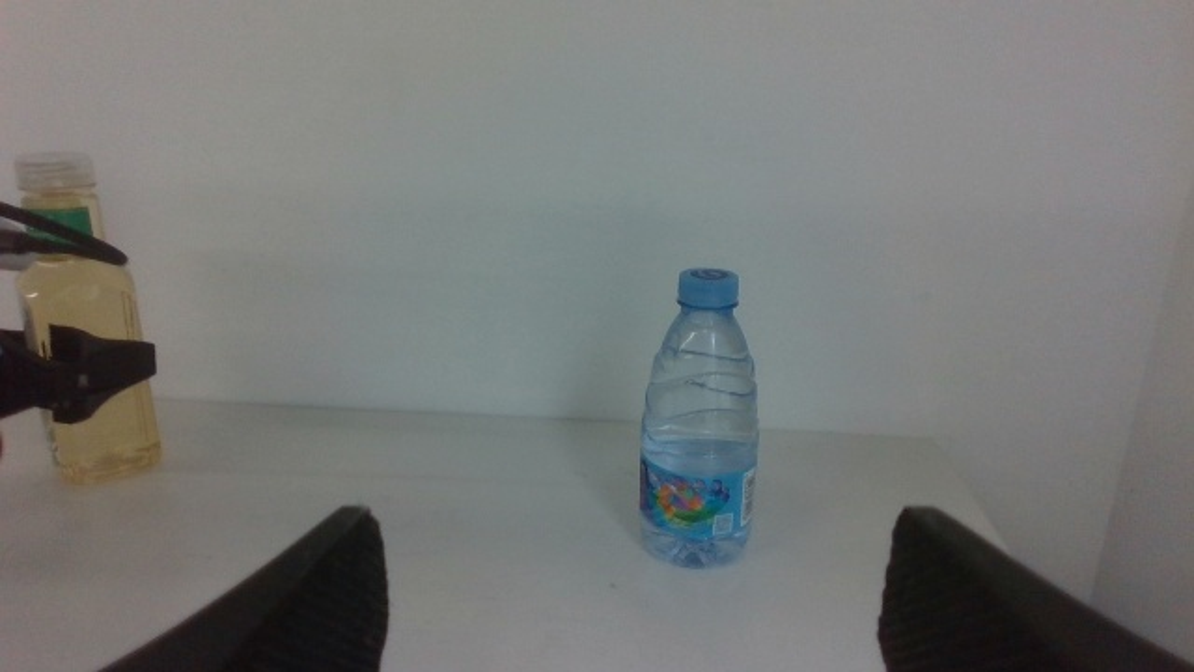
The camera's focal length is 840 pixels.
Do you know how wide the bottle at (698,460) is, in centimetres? 6.2 centimetres
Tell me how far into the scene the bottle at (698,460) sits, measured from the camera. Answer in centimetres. 46.0 centimetres
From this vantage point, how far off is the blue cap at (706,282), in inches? 17.3 inches
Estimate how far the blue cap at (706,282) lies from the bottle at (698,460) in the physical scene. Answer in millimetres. 97 millimetres
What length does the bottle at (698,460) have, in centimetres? 16.9 centimetres
